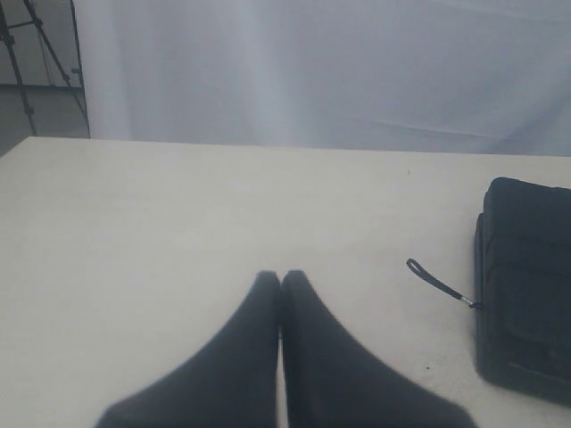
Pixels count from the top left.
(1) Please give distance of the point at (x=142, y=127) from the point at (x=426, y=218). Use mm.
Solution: ~615 mm
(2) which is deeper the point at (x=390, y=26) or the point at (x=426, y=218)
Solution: The point at (x=390, y=26) is deeper.
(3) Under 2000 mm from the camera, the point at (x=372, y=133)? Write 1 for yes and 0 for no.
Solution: 1
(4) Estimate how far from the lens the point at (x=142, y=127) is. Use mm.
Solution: Depth: 898 mm.
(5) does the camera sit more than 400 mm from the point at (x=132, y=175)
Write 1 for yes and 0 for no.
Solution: 1
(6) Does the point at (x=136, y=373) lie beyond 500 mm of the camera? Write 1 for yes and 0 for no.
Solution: 0
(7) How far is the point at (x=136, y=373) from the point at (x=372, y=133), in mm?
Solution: Roughly 780 mm in a straight line.
